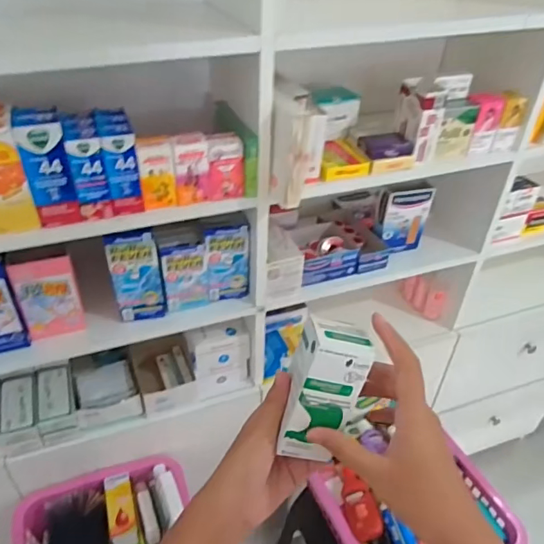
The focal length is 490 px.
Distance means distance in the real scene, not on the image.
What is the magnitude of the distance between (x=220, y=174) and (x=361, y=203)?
46.2 centimetres

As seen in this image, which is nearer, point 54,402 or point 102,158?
point 102,158

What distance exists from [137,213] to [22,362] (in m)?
0.336

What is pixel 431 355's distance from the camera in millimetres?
1171

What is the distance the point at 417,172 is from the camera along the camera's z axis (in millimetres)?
837

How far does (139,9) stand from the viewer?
72.8 cm

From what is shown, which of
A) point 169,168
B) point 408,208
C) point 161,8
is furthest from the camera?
point 408,208

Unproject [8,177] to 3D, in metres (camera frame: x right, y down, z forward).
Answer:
(-0.331, -0.119, 0.604)

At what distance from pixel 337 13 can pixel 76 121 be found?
1.741ft

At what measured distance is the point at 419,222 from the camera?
3.192ft

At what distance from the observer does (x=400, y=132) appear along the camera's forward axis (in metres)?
0.831

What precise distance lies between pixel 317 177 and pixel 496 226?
444 millimetres

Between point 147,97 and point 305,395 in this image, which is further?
point 147,97

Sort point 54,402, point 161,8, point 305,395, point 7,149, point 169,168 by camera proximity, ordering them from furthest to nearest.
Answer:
point 54,402, point 161,8, point 169,168, point 7,149, point 305,395

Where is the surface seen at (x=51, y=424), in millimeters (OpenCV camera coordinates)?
(-389, 269, 836)

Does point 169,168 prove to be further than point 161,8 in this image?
No

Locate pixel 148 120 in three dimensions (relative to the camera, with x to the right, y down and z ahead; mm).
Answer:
(-196, -239, 775)

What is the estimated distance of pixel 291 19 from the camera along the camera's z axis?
884 mm

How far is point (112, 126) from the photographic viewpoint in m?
0.636

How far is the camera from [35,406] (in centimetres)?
84.0

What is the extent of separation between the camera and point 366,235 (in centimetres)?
104.7

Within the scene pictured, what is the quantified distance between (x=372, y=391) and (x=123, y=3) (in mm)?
642

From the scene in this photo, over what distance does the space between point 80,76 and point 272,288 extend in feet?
1.479
